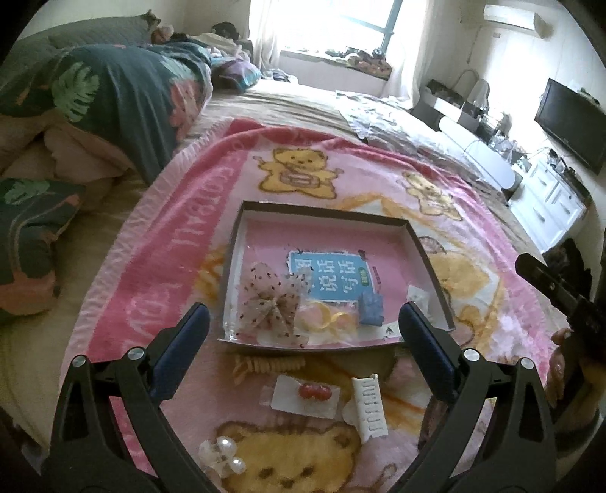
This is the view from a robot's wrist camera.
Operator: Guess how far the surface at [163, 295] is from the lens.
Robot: Depth: 10.3 inches.
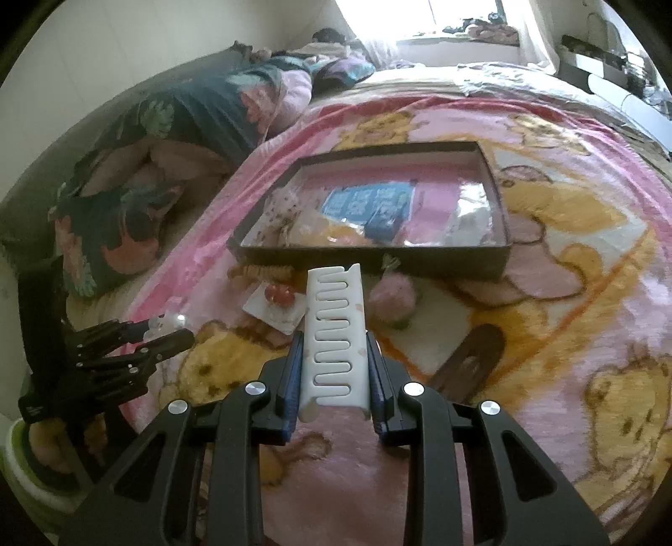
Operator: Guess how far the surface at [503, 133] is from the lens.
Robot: Depth: 14.3 inches.
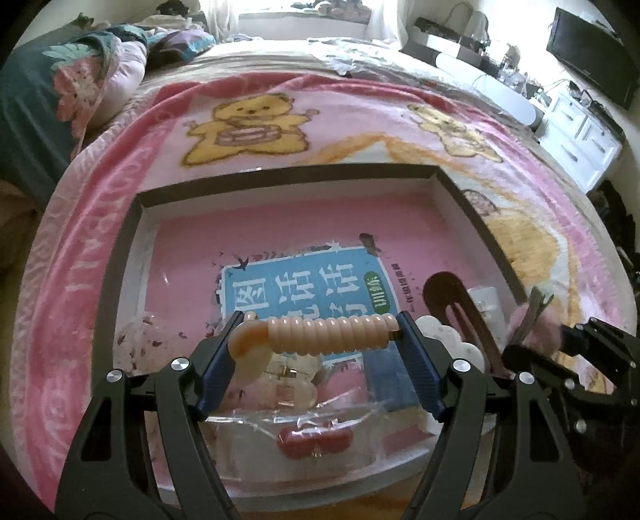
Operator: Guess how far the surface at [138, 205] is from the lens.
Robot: Depth: 6.8 inches.
